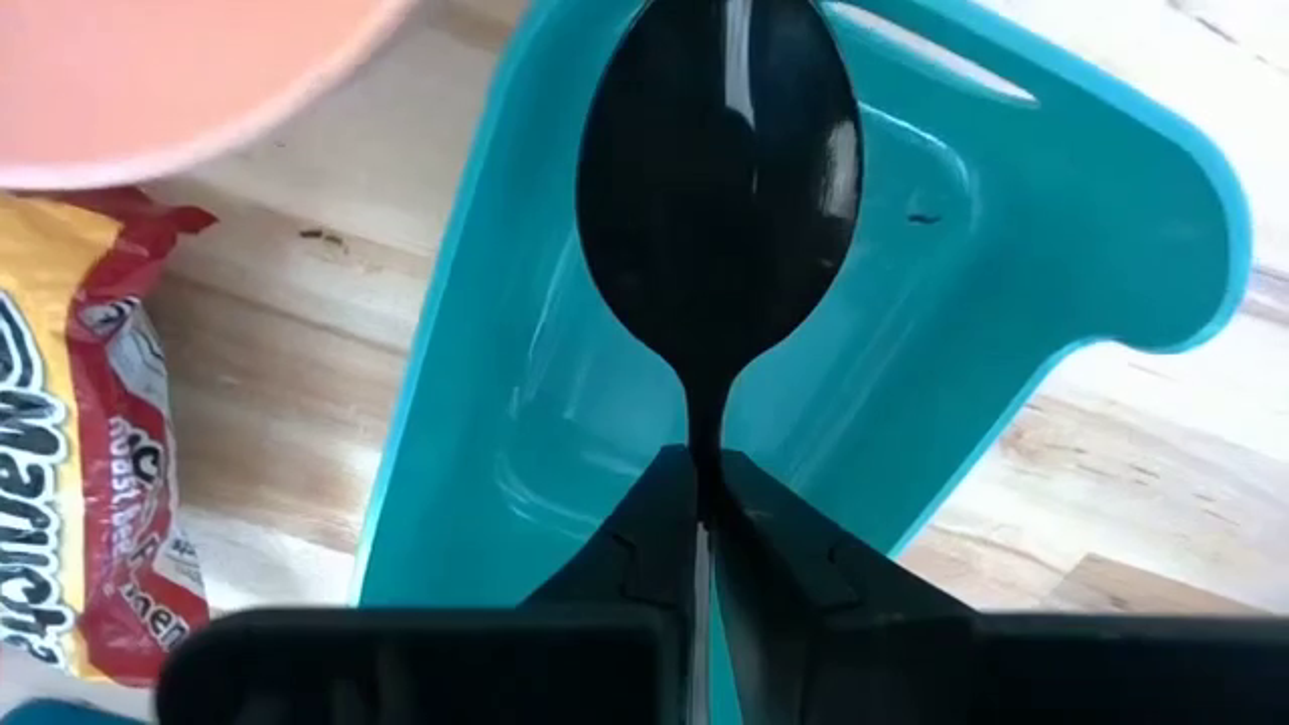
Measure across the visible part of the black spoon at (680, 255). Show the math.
Physical size ≈ 3.8 cm
Opposite edges: (587, 255), (844, 255)
Apparent size = 844 - 587 = 257 px
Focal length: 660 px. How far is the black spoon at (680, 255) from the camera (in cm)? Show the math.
Depth = focal length · physical size / apparent size = 660 · 3.8 / 257 = 9.8 cm
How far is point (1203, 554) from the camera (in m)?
0.18
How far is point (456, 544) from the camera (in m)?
0.16
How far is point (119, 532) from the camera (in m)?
0.14
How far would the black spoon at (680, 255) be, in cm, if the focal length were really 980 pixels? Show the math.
Depth = focal length · physical size / apparent size = 980 · 3.8 / 257 = 14.5 cm
